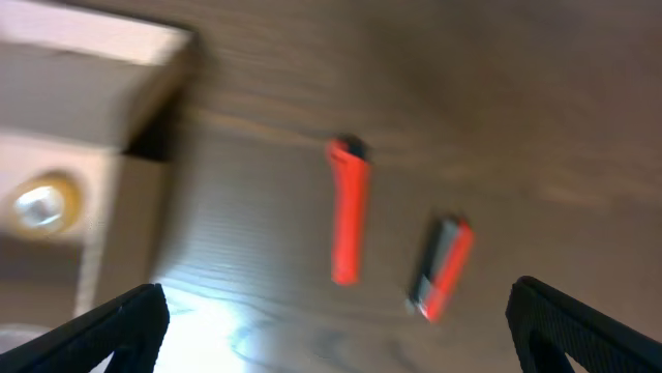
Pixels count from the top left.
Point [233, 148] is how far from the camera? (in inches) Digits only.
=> 13.6
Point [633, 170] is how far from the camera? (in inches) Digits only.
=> 15.2
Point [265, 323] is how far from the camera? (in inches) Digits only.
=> 13.7
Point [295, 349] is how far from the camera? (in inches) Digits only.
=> 13.8
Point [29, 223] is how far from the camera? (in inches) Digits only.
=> 12.8
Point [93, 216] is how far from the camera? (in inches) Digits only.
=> 13.0
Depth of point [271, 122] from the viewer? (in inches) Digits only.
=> 13.8
